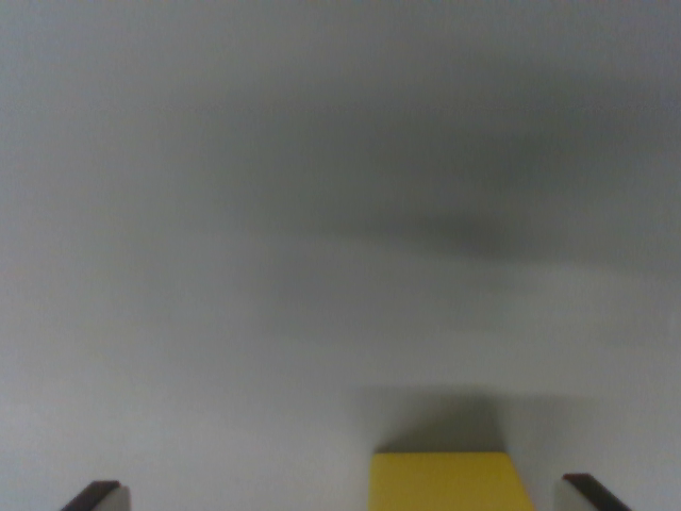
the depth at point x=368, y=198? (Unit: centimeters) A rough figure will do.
20 centimeters

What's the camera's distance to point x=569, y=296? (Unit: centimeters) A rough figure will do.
20 centimeters

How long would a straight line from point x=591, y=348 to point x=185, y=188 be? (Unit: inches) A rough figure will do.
5 inches

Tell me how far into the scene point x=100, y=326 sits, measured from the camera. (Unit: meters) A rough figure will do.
0.21 meters

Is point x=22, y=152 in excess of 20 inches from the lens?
nope

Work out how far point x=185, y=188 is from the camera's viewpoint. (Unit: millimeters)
200 millimeters

